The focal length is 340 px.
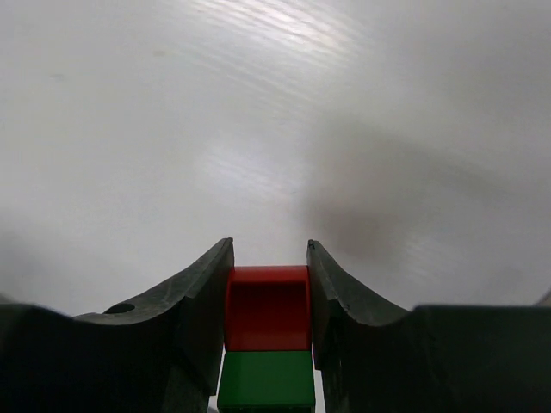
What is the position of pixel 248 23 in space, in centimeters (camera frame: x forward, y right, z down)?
(17.5, -1.8, -9.4)

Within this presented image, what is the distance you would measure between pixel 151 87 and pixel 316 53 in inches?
4.04

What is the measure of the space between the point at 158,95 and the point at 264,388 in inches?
6.83

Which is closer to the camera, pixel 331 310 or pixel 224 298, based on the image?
pixel 331 310

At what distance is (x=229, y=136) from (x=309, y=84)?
57mm

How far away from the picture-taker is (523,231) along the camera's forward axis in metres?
0.178

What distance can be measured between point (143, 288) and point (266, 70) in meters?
0.201

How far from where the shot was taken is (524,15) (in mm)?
144

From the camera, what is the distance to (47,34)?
210 mm

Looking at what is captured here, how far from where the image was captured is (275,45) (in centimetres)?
17.6

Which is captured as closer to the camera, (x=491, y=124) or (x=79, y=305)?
(x=491, y=124)

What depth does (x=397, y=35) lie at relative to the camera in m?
0.159

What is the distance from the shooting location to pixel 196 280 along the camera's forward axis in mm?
96

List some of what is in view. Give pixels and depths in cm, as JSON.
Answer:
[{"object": "red lego", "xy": [268, 305], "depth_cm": 12.5}, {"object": "green lego", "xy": [265, 379], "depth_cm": 10.9}, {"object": "table", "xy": [258, 129], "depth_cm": 19.6}]

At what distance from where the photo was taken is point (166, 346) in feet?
0.216

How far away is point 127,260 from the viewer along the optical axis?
0.879 feet

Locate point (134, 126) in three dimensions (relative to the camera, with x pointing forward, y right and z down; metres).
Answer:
(0.218, -0.096, -0.051)

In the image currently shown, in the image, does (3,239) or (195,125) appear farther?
(3,239)
